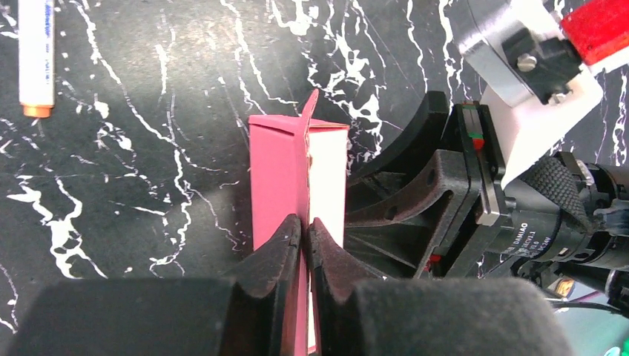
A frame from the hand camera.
[request] Tell me the distance from the camera to the point at (585, 191).
1. 49 mm
2. 157 mm
3. 87 mm
[reply] 2
[request] Compare the depth of the point at (186, 187) and the point at (117, 43); which is closer to the camera?
1. the point at (186, 187)
2. the point at (117, 43)
[reply] 2
[request] What's the camera depth reading for the point at (378, 90)?
1. 253 mm
2. 369 mm
[reply] 1
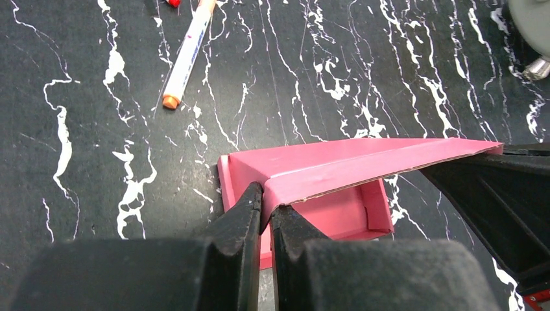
[request] Tell me the distance from the camera to the point at (486, 90).
1. 342 mm
2. 599 mm
[reply] 1
[request] Compare the depth of the point at (525, 263) and the point at (345, 64); which is closer to the camera?
1. the point at (525, 263)
2. the point at (345, 64)
[reply] 1
[request] What's the camera depth reading for the point at (451, 24)?
1. 242 mm
2. 348 mm
3. 168 mm
[reply] 2
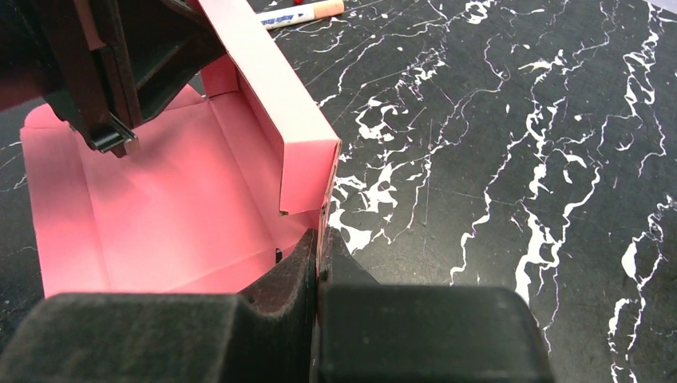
[request] Tell me the distance from the camera to the point at (205, 142).
1. 558 mm
2. 345 mm
3. 213 mm
4. 132 mm
[reply] 3
[request] Compare the depth of the point at (385, 136) and the point at (568, 41); which is closer to the camera?
1. the point at (385, 136)
2. the point at (568, 41)
[reply] 1
[request] What's the camera depth reading for the point at (328, 88)?
1. 182 mm
2. 262 mm
3. 542 mm
4. 377 mm
[reply] 2
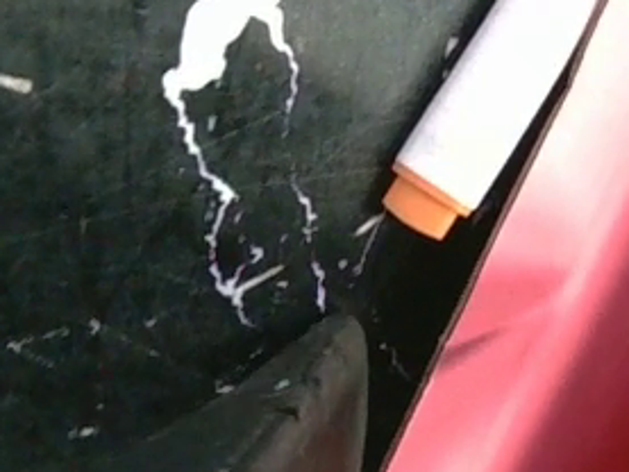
[request] Tell me the distance from the camera to the point at (462, 314).
1. 66 mm
2. 100 mm
3. 152 mm
[reply] 3
[request] What's the camera depth reading for the point at (62, 223)?
1. 121 mm
2. 220 mm
3. 399 mm
4. 726 mm
[reply] 1
